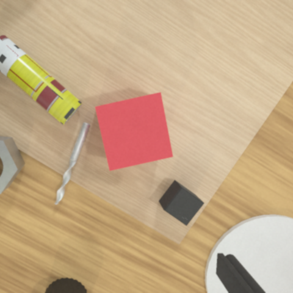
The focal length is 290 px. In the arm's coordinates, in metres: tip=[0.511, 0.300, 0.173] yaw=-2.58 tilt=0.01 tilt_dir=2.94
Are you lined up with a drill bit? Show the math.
Drill bit: pixel (72, 160)
Where the gripper would land: (103, 188)
Offset right in the picture ≈ -0.024 m
Offset up in the picture ≈ 0.024 m
Picture right, in the arm's axes = (cos(yaw), sin(yaw)) = (cos(-2.58), sin(-2.58)) = (-0.846, -0.533)
Picture up, in the arm's axes = (-sin(yaw), cos(yaw)) = (0.533, -0.846)
Move = offset right × picture right + offset up × picture up = -0.024 × (-0.846, -0.533) + 0.024 × (0.533, -0.846) = (0.033, -0.008) m
New position = tip + move = (0.511, 0.300) + (0.033, -0.008) = (0.544, 0.292) m
Length of the move = √(0.033² + (-0.008)²) = 0.034 m
Lined up (within 0.02 m)? 0.034 ≥ 0.02, so no
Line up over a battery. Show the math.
Battery: pixel (32, 78)
Where the gripper would land: (103, 188)
Offset right in the picture ≈ -0.049 m
Offset up in the picture ≈ 0.083 m
Picture right, in the arm's axes = (cos(yaw), sin(yaw)) = (cos(-2.58), sin(-2.58)) = (-0.846, -0.533)
Picture up, in the arm's axes = (-sin(yaw), cos(yaw)) = (0.533, -0.846)
Move = offset right × picture right + offset up × picture up = -0.049 × (-0.846, -0.533) + 0.083 × (0.533, -0.846) = (0.086, -0.044) m
New position = tip + move = (0.511, 0.300) + (0.086, -0.044) = (0.597, 0.256) m
Length of the move = √(0.086² + (-0.044)²) = 0.097 m
Already lined up (within 0.02 m)? 0.097 ≥ 0.02, so no
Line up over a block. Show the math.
Block: pixel (181, 202)
Where the gripper would land: (103, 188)
Offset right in the picture ≈ 0.056 m
Offset up in the picture ≈ -0.003 m
Picture right, in the arm's axes = (cos(yaw), sin(yaw)) = (cos(-2.58), sin(-2.58)) = (-0.846, -0.533)
Picture up, in the arm's axes = (-sin(yaw), cos(yaw)) = (0.533, -0.846)
Move = offset right × picture right + offset up × picture up = 0.056 × (-0.846, -0.533) + (-0.003) × (0.533, -0.846) = (-0.049, -0.027) m
New position = tip + move = (0.511, 0.300) + (-0.049, -0.027) = (0.462, 0.273) m
Length of the move = √((-0.049)² + (-0.027)²) = 0.056 m
Already lined up (within 0.02 m)? 0.056 ≥ 0.02, so no
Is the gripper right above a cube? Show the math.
Cube: pixel (134, 131)
Where the gripper would land: (103, 188)
Offset right in the picture ≈ 0.018 m
Offset up in the picture ≈ 0.050 m
Picture right, in the arm's axes = (cos(yaw), sin(yaw)) = (cos(-2.58), sin(-2.58)) = (-0.846, -0.533)
Picture up, in the arm's axes = (-sin(yaw), cos(yaw)) = (0.533, -0.846)
Move = offset right × picture right + offset up × picture up = 0.018 × (-0.846, -0.533) + 0.050 × (0.533, -0.846) = (0.011, -0.052) m
New position = tip + move = (0.511, 0.300) + (0.011, -0.052) = (0.522, 0.248) m
Length of the move = √(0.011² + (-0.052)²) = 0.053 m
Lined up (within 0.02 m)? 0.053 ≥ 0.02, so no
